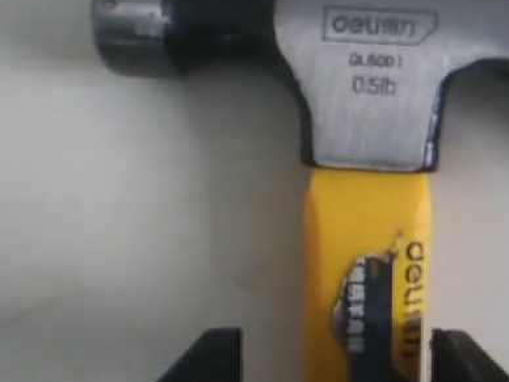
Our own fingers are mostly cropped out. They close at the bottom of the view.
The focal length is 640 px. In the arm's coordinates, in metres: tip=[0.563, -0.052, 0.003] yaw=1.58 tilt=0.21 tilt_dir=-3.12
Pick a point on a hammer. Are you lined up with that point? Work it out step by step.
Hammer: pixel (366, 37)
Going straight down, the gripper lands at: (342, 369)
Offset right in the picture ≈ 0.005 m
Offset up in the picture ≈ 0.062 m
Picture right, in the arm's axes = (cos(yaw), sin(yaw)) = (cos(1.58), sin(1.58)) = (-0.009, 1.000)
Picture up, in the arm's axes = (-sin(yaw), cos(yaw)) = (-1.000, -0.009)
Move = offset right × picture right + offset up × picture up = 0.005 × (-0.009, 1.000) + 0.062 × (-1.000, -0.009) = (-0.062, 0.004) m
New position = tip + move = (0.563, -0.052) + (-0.062, 0.004) = (0.501, -0.048) m
Distance to move = √((-0.062)² + 0.004²) = 0.062 m
Lined up (within 0.02 m)? 0.062 ≥ 0.02, so no
